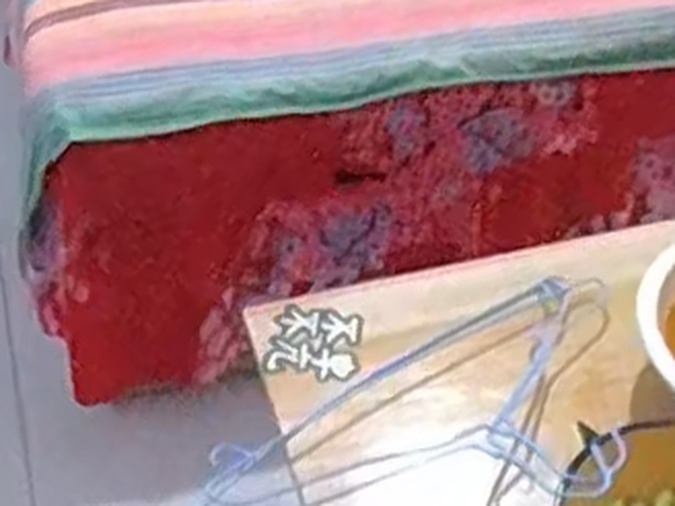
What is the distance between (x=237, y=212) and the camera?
1.360 metres

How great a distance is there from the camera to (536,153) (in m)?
1.431

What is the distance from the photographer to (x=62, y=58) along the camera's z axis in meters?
1.344

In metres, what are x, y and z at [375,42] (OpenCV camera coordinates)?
(0.043, -0.237, 1.315)

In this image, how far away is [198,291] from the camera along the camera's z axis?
140.0 centimetres

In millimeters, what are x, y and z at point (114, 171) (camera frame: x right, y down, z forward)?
(-249, -91, 1296)

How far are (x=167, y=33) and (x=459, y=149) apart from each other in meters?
0.371

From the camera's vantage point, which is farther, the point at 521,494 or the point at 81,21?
the point at 81,21

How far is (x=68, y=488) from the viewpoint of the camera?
1447 millimetres

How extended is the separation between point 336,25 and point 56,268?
1.411 feet

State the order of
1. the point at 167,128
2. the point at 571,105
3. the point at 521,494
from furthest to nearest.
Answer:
the point at 571,105 → the point at 167,128 → the point at 521,494

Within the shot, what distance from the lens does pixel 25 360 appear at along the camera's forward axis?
1.513 metres

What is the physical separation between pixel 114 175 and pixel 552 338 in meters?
0.564

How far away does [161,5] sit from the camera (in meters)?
1.395

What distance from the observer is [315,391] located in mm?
939

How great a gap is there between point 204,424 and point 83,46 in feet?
1.603

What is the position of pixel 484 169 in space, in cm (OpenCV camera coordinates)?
(17.7, -10.1, 142.8)

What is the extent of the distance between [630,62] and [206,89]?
50.5 cm

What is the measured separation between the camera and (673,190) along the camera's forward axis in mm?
1515

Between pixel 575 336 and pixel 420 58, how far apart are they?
1.548 ft

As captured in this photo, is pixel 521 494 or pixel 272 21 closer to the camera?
pixel 521 494

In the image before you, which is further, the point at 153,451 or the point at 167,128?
the point at 153,451

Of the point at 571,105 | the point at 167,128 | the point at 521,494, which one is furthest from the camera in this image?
the point at 571,105
